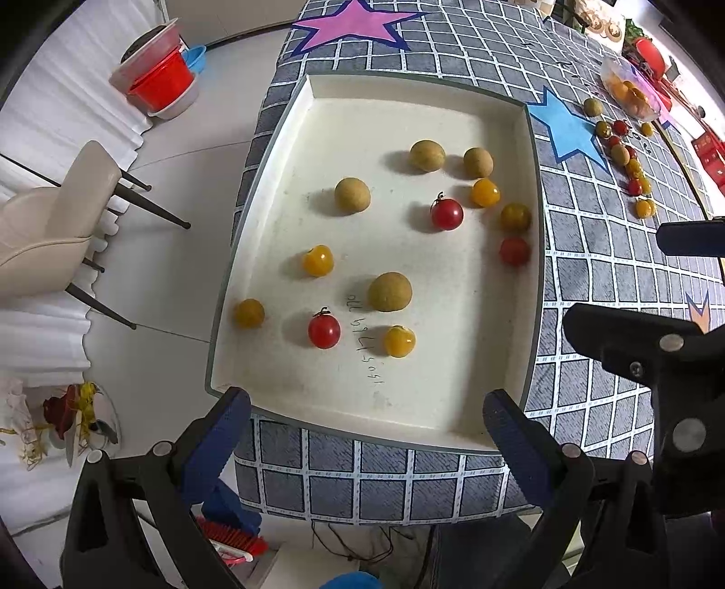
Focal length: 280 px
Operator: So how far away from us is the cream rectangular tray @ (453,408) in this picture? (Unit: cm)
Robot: Estimated at 18.4cm.
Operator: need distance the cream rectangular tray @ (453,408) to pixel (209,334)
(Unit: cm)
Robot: Roughly 83.3cm in a straight line.
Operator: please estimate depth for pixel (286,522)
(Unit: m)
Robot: It's about 0.727m away.
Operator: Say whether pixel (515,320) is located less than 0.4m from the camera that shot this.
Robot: Yes
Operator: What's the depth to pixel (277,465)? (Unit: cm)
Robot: The camera is 18.9cm from pixel (277,465).
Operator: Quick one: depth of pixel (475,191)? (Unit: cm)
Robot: Roughly 18.6cm.
